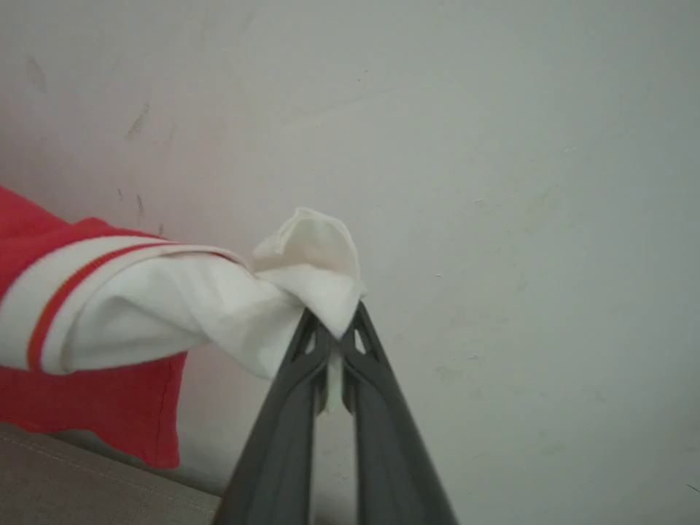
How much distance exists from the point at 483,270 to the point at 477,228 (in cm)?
3.4

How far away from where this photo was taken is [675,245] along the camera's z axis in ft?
0.799

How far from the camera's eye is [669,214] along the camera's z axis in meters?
0.232

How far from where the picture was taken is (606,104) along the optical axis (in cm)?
19.9

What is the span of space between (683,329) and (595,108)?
20.2 centimetres

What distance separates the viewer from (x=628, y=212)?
0.759 feet

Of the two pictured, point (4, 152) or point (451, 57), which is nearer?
point (451, 57)

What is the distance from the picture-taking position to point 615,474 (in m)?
0.388

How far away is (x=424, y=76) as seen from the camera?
0.627 ft

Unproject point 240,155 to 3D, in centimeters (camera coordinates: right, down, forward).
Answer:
(-6.6, -6.3, 21.1)

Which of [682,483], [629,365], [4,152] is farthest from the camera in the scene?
[682,483]

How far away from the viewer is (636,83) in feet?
0.634

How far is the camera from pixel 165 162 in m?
0.213

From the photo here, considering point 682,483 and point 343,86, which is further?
point 682,483

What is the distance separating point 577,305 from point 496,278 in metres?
0.069

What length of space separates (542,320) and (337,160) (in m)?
0.195

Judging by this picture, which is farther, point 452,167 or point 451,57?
point 452,167

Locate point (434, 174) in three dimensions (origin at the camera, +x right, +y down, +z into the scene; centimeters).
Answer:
(5.0, -5.3, 21.8)

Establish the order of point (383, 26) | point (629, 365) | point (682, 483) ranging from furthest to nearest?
point (682, 483) → point (629, 365) → point (383, 26)

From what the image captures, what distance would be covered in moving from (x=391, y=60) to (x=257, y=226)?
12.5 centimetres

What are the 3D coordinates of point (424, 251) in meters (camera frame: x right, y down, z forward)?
(0.050, -0.008, 0.245)

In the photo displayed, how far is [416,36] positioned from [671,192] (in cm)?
18.5

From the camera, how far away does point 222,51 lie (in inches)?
7.23
